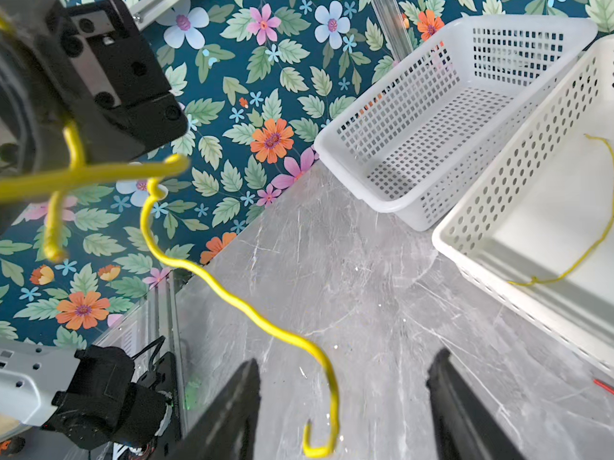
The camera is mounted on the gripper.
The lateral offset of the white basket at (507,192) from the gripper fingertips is 20 cm to the right.
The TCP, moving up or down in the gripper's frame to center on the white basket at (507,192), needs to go 8 cm down.
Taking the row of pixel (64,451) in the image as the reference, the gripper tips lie above it.
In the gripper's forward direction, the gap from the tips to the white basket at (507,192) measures 28 cm.
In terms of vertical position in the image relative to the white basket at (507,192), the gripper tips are further down.
